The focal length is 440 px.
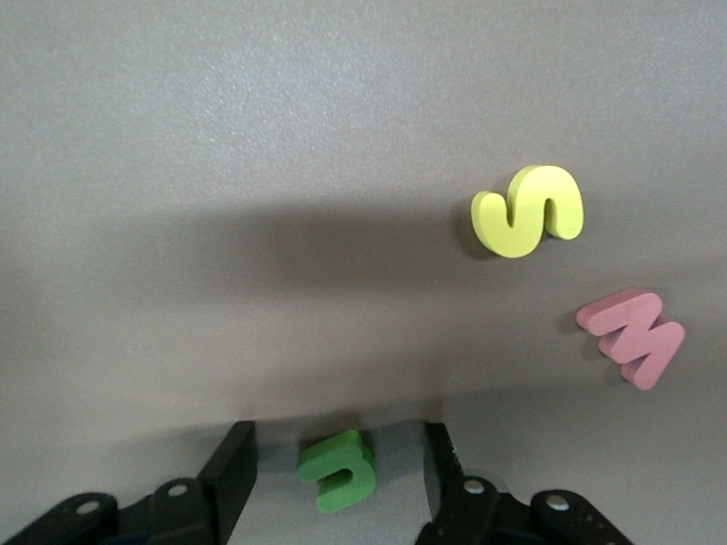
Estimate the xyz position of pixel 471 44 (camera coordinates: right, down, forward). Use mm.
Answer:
(30, -67, 126)

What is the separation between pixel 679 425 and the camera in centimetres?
16.2

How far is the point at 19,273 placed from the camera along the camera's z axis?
0.435 feet

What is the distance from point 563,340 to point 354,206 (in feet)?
0.278

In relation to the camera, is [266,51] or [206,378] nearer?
[266,51]

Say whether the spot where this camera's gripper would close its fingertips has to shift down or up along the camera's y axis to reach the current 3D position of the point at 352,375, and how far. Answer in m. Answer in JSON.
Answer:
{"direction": "up", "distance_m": 0.029}

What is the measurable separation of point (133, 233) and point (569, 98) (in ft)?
0.452

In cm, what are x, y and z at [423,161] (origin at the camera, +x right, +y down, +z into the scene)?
(1.7, -3.5, 13.3)

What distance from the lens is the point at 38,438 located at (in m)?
0.146

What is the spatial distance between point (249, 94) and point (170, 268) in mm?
57

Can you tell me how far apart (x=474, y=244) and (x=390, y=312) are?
3.5 cm

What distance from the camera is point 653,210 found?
0.141m

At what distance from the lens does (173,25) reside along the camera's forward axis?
0.120 meters

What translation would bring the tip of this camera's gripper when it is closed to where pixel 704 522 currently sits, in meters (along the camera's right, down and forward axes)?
(0.143, 0.034, 0.008)

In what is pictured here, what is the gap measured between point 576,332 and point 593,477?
60mm

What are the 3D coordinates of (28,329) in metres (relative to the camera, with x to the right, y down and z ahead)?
(-0.106, 0.016, 0.137)

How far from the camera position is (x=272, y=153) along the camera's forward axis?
13.0cm

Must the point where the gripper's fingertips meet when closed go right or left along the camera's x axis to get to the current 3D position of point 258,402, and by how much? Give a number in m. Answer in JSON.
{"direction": "left", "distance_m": 0.026}

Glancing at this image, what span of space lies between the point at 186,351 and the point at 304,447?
0.172 feet

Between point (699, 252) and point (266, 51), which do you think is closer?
point (266, 51)

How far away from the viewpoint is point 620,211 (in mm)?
141

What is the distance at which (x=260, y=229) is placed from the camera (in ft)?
0.441

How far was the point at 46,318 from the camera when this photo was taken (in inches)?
5.37

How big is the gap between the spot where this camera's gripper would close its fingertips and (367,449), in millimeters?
15
